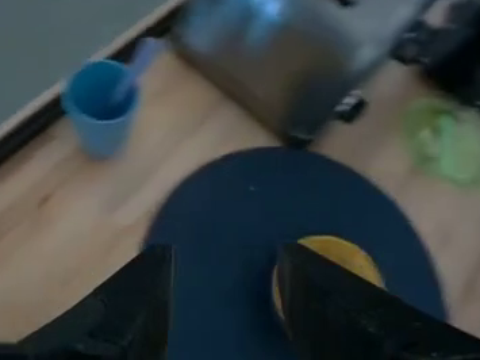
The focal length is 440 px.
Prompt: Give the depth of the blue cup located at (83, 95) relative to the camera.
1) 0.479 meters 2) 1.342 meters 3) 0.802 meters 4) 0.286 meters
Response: 1)

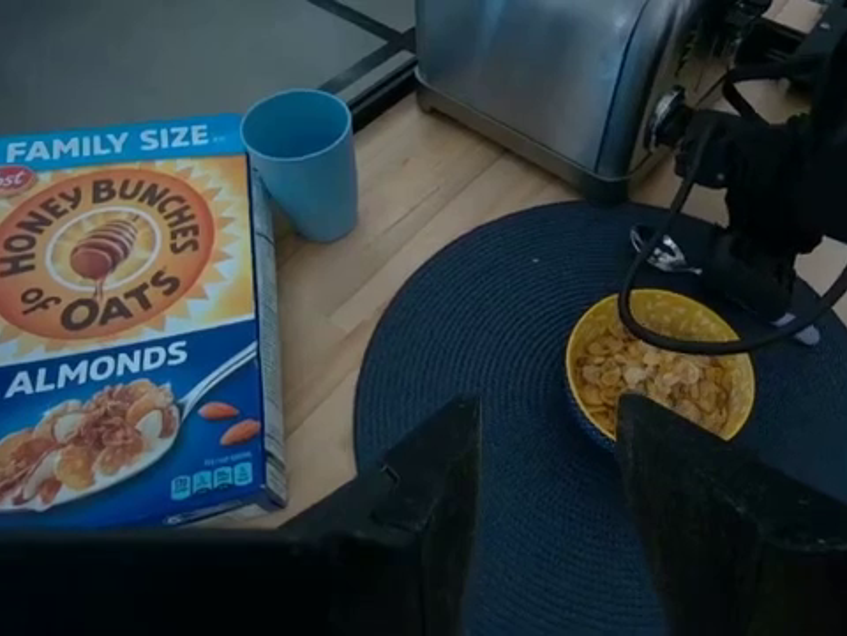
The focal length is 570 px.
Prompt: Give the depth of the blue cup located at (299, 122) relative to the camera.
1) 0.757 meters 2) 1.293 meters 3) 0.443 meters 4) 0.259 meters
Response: 3)

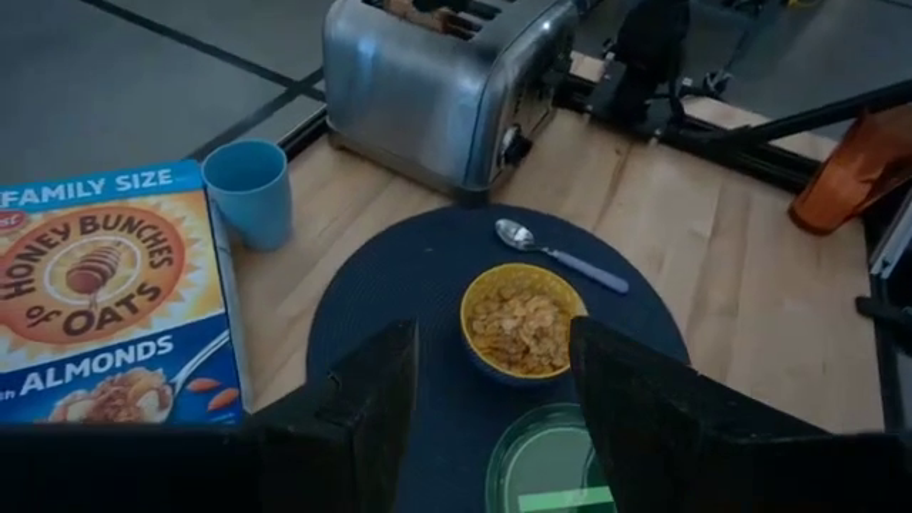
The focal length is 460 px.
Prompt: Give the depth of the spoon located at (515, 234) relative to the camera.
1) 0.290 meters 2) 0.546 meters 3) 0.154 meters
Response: 2)

